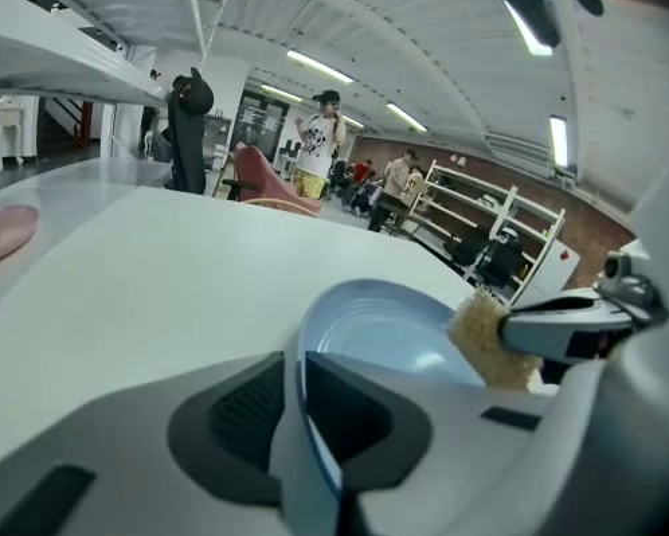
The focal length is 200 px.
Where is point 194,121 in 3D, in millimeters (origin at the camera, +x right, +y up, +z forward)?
(-617, 677, 655)

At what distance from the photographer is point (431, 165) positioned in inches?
174.16

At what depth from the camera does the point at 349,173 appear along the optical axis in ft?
16.318

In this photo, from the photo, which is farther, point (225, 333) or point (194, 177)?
point (194, 177)

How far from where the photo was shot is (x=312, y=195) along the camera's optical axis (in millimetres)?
2061

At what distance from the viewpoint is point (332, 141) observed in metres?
1.795

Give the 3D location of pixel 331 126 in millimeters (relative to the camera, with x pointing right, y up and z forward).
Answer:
(10, 1351, 1712)

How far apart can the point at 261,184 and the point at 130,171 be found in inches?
31.43

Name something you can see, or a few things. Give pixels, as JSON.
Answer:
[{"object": "sponge", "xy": [488, 337]}]

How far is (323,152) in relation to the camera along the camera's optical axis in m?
1.813

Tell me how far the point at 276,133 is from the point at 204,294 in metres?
5.701

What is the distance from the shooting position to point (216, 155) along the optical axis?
138.54 inches

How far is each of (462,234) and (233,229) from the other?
499.0cm

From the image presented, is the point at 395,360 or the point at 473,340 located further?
the point at 395,360

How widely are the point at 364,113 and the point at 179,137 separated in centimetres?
604.5

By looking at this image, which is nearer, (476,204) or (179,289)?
(179,289)

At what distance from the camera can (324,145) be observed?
1779 mm

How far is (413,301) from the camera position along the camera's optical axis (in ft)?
0.789
